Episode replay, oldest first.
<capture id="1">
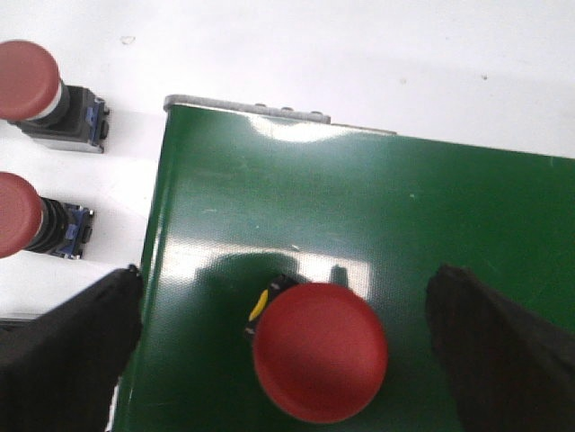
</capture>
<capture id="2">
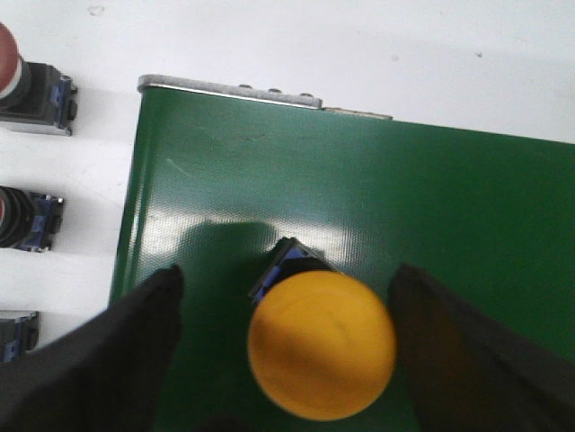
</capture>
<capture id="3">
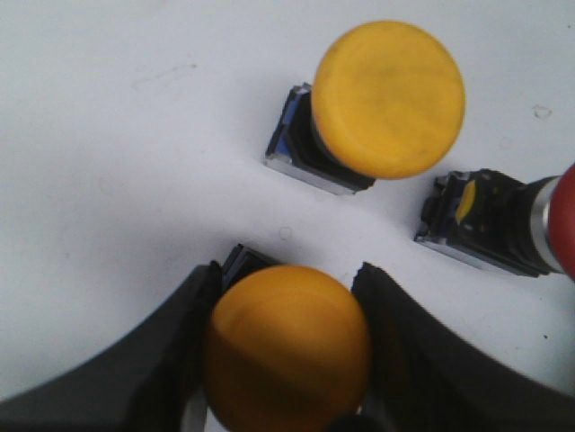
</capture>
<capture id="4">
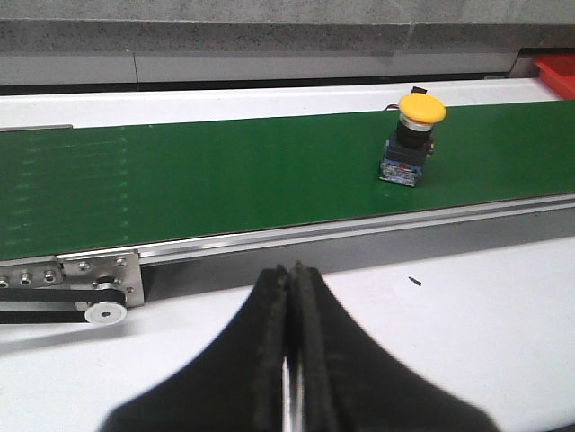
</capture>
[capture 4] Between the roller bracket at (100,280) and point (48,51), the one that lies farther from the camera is point (48,51).
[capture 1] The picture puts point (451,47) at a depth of 29.7 centimeters.
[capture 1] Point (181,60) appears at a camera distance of 28.7 centimeters.
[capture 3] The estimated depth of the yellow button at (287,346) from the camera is 9.5 centimeters.
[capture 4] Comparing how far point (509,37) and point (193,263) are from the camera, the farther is point (509,37).
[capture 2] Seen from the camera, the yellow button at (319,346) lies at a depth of 11.2 centimeters.
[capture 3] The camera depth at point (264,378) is 9.3 centimeters.
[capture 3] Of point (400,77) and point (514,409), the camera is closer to point (514,409).
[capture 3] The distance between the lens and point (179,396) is 8.2 centimeters.
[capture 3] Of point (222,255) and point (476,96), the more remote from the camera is point (476,96).
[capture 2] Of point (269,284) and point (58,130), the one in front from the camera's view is point (269,284).
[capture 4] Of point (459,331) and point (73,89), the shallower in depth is point (459,331).
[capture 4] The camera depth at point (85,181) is 35.9 centimeters.
